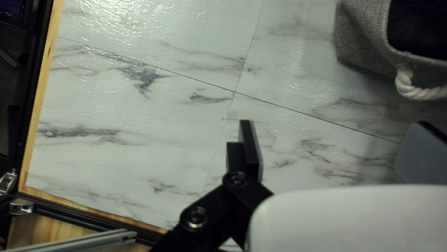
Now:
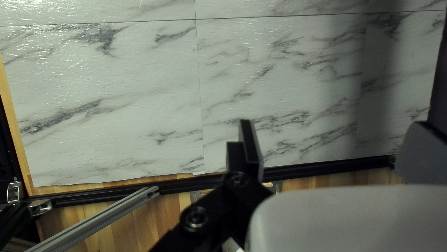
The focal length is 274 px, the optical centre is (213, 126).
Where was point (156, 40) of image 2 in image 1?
[191, 97]
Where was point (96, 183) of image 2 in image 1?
[82, 205]
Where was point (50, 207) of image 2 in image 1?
[30, 211]
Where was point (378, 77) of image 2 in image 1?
hidden
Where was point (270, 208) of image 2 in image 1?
on the gripper
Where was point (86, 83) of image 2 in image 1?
[112, 112]
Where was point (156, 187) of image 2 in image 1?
[135, 233]
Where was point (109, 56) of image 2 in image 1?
[143, 96]
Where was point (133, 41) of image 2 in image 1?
[170, 90]
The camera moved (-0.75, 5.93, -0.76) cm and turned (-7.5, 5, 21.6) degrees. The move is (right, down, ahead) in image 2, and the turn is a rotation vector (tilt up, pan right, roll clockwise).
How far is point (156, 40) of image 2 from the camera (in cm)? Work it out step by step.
Match in image 1: (191, 97)
Lens distortion: small
Without the rotation = (191, 97) rotated by (7.5, -5, -21.6) degrees = (150, 75)
Disparity in y = 75 - 40 = 35 px
Pixels from centre = 75 - 126 = -51 px
Depth = (focal length * move down - pixels from centre * move ahead) / disparity = (274 * 5.93 - (-51) * (-0.76)) / 35 = (1624.82 - 38.76) / 35 = 1586.06 / 35 = 45.3 cm
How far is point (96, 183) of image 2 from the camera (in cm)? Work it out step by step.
Match in image 1: (82, 205)
Lens distortion: small
Without the rotation = (82, 205) rotated by (7.5, -5, -21.6) degrees = (90, 217)
Disparity in y = 217 - 183 = 34 px
Pixels from centre = 217 - 126 = 91 px
Depth = (focal length * move down - pixels from centre * move ahead) / disparity = (274 * 5.93 - 91 * (-0.76)) / 34 = (1624.82 - (-69.16)) / 34 = 1693.98 / 34 = 49.8 cm
